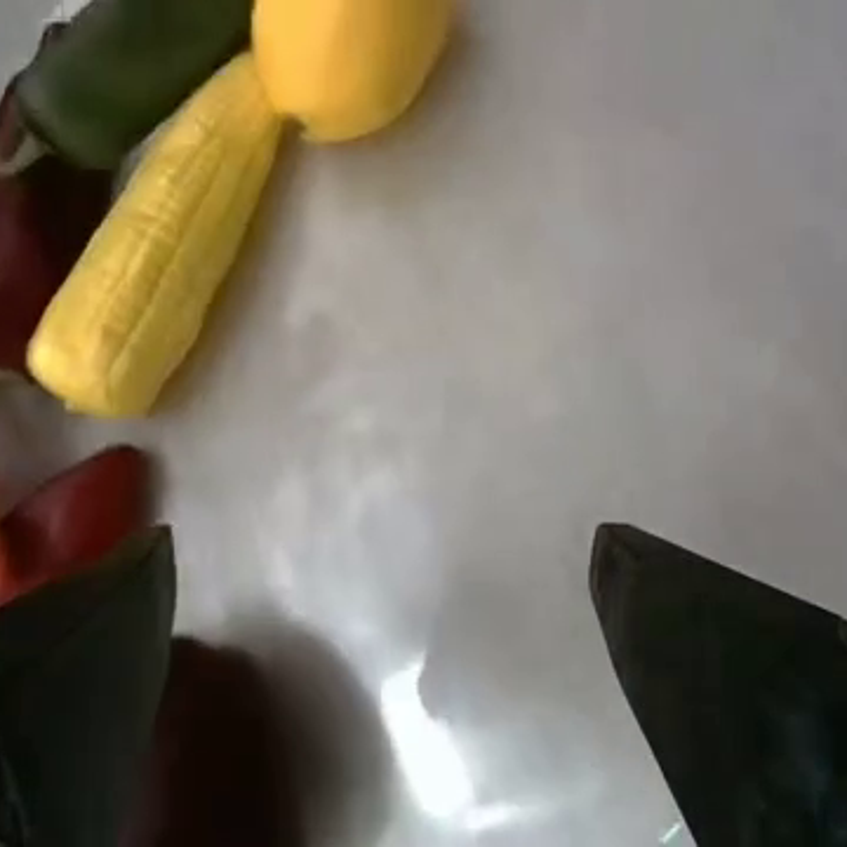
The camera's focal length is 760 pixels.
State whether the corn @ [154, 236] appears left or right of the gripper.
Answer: Left.
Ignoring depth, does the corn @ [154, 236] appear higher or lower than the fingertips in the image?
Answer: Higher.
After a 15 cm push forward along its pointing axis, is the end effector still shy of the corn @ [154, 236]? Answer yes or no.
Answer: No.
